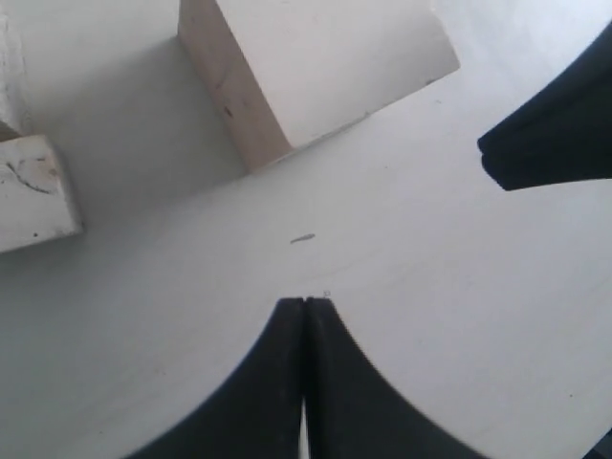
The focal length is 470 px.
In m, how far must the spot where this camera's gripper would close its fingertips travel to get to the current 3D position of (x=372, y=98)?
0.08

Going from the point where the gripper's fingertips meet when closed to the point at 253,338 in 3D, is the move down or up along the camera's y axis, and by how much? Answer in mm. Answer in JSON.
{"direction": "down", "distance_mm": 34}

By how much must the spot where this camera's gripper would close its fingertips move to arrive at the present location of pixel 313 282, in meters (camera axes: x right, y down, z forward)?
(0.003, 0.008, 0.132)

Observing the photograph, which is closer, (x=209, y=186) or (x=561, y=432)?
(x=209, y=186)

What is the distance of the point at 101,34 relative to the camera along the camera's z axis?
0.22m

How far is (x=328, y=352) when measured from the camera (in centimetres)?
8.9

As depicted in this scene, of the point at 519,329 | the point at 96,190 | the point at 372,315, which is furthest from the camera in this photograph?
the point at 519,329

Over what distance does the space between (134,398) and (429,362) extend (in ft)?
0.52

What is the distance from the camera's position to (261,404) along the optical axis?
0.07 m

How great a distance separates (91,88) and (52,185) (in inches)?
2.47

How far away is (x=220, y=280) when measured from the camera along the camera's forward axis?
236 mm

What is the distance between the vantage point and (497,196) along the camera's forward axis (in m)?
0.29

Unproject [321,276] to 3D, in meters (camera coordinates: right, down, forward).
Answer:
(0.009, 0.037, 0.253)

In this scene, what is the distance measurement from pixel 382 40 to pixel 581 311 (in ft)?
0.81

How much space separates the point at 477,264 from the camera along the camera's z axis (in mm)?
283

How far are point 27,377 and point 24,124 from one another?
11.0cm

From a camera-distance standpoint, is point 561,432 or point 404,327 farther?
point 561,432

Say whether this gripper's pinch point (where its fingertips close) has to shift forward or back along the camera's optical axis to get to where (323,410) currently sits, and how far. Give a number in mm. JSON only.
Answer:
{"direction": "back", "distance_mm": 48}

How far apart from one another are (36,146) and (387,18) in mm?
136

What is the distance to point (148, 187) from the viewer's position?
22.7 centimetres

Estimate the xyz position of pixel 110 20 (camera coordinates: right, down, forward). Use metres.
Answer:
(-0.092, -0.089, 0.225)

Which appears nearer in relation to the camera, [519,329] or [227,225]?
[227,225]

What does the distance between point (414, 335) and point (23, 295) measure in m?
0.20

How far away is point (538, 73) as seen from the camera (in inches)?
11.92

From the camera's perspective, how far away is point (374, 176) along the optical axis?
265 millimetres

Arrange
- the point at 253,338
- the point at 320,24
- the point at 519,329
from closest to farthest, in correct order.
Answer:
the point at 320,24
the point at 253,338
the point at 519,329

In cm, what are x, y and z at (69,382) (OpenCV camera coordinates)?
(-10.6, 7.8, 21.4)
